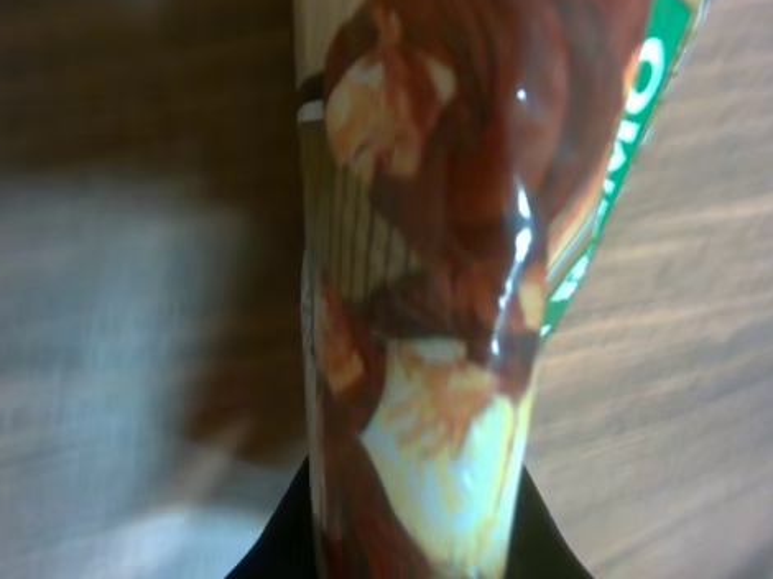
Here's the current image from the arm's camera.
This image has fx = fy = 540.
How far is the fingertip position from the packet @ [472, 94], in cm? Answer in a sentence.
The gap is 7.0 centimetres.
